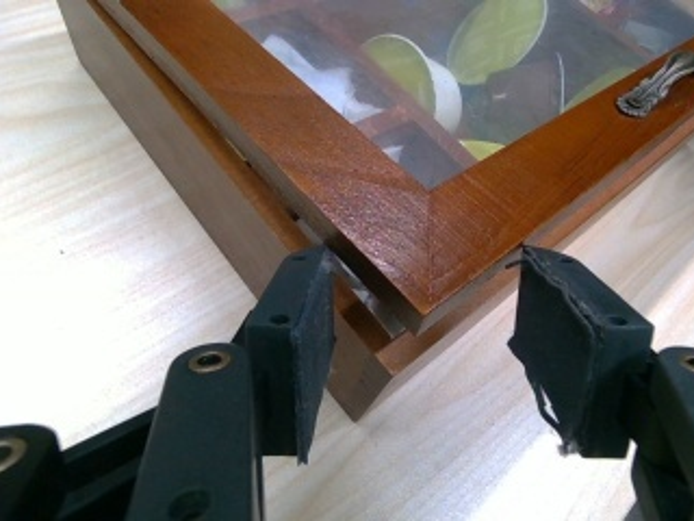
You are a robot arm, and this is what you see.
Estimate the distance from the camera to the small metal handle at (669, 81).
14.6 centimeters.

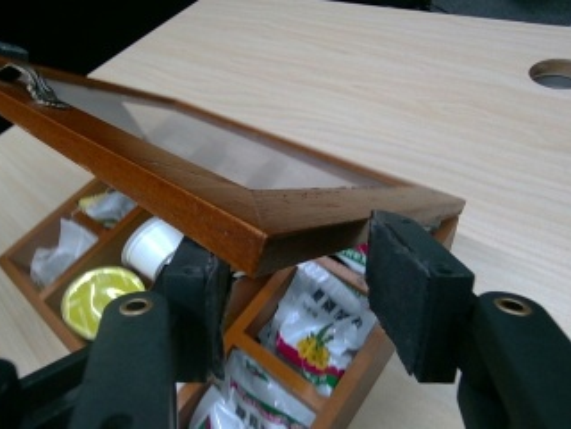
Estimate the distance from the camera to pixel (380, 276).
9.1 centimeters.

